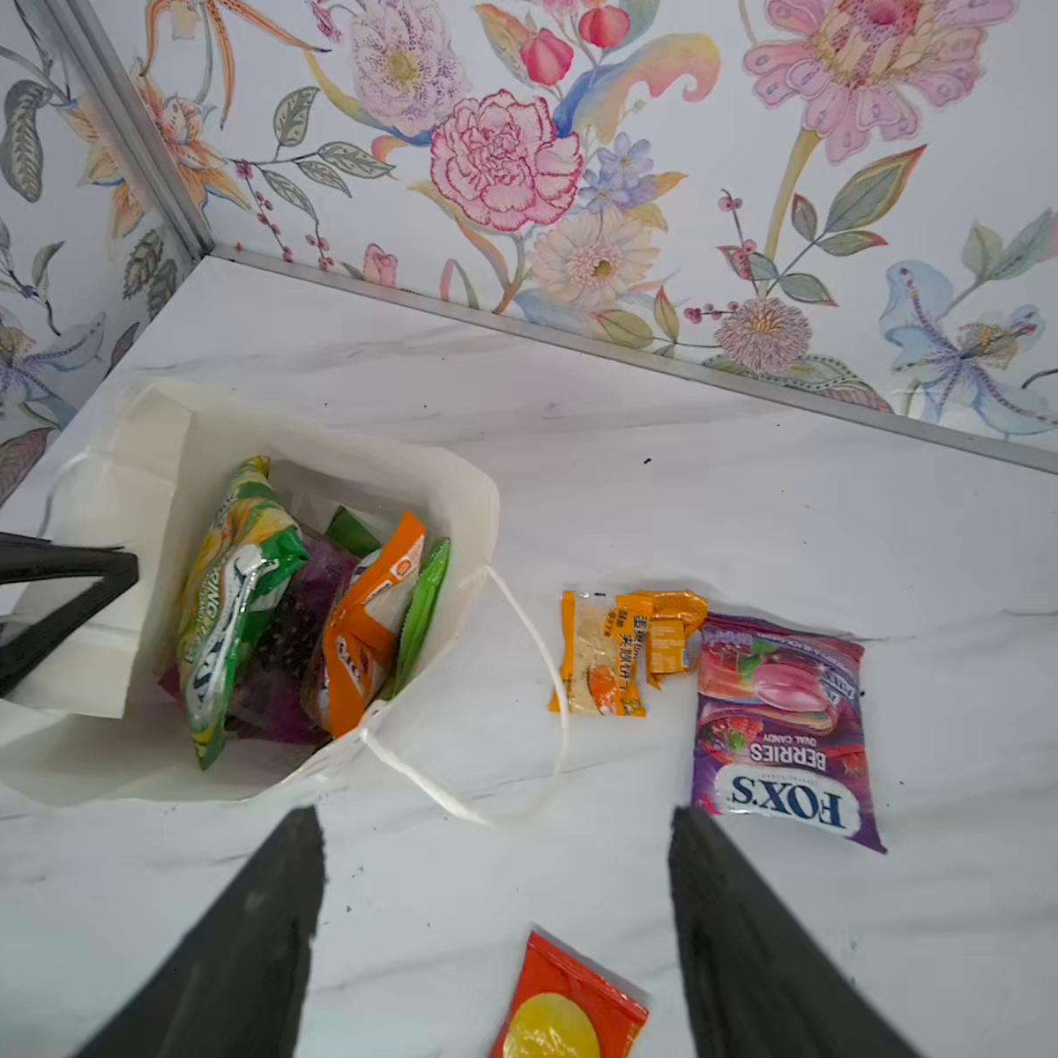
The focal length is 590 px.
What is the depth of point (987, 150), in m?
0.434
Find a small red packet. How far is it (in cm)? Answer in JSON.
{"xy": [574, 1016], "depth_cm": 38.5}
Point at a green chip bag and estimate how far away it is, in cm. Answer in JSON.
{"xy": [250, 556], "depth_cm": 31.7}
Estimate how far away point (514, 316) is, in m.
0.725
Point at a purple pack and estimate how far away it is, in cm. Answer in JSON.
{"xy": [779, 729], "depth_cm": 43.9}
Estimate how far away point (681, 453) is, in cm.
59.8
